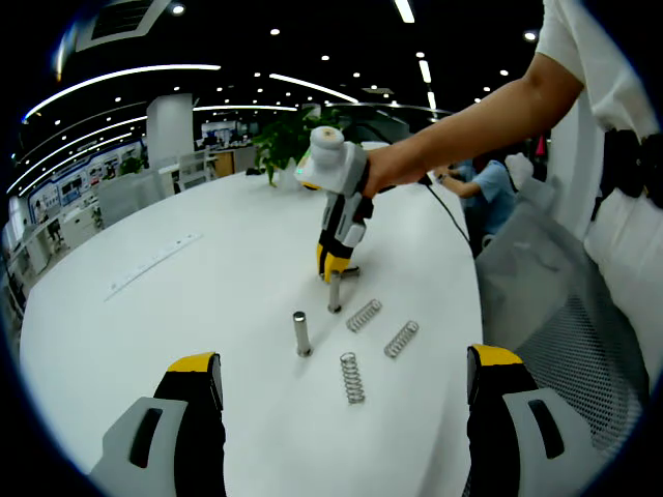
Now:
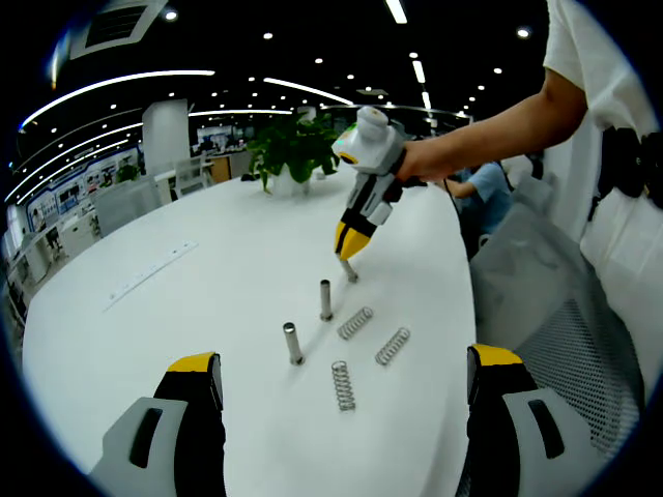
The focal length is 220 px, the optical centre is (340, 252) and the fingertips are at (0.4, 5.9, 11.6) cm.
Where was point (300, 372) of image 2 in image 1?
[308, 364]
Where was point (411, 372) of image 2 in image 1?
[417, 367]
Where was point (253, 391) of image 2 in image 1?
[258, 384]
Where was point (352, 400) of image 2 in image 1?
[361, 392]
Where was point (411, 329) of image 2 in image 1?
[420, 323]
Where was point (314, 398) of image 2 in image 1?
[321, 390]
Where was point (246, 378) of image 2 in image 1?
[250, 371]
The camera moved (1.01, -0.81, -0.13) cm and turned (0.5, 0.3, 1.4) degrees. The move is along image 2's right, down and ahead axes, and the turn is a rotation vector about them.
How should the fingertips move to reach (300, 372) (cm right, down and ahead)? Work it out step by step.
Match in image 1: (308, 364)
Lens distortion: too large to triangulate
Depth by eye ≈ 20.7 cm
Right of the camera ≈ -4.2 cm
Down from the camera ≈ 12.7 cm
Offset = (right, down, depth) - fingertips = (-4.2, 12.7, 20.7) - (0.4, 5.9, 11.6) = (-4.6, 6.8, 9.1) cm
Between the fingers? no
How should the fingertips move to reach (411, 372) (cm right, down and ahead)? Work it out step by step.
Match in image 1: (417, 367)
Lens distortion: too large to triangulate
Depth by eye ≈ 20.5 cm
Right of the camera ≈ 7.8 cm
Down from the camera ≈ 13.0 cm
Offset = (right, down, depth) - fingertips = (7.8, 13.0, 20.5) - (0.4, 5.9, 11.6) = (7.4, 7.1, 8.9) cm
Between the fingers? no
